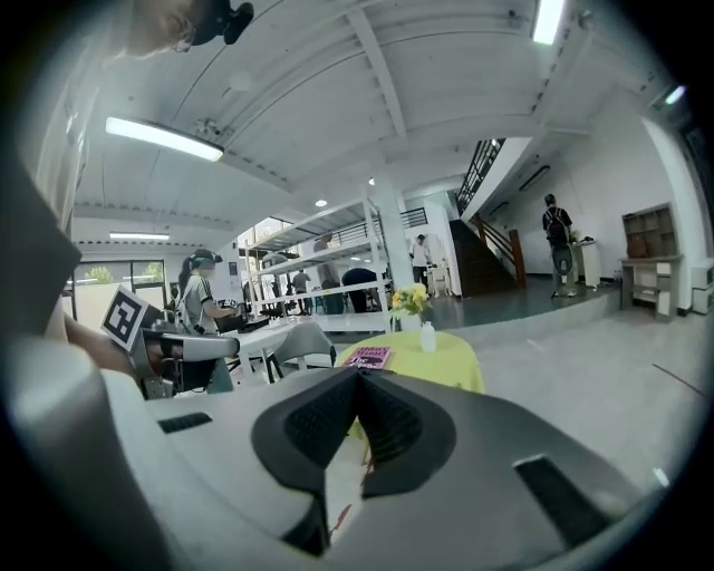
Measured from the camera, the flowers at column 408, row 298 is 0.68 metres away.
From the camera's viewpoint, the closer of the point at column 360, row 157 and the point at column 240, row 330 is the point at column 240, row 330.
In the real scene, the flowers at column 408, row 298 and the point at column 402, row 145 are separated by 2.20 metres, point to point.
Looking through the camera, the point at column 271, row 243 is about 2.33 metres away.
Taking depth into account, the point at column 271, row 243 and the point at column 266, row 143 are 1.37 metres apart.
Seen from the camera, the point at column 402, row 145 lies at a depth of 1.80 metres.
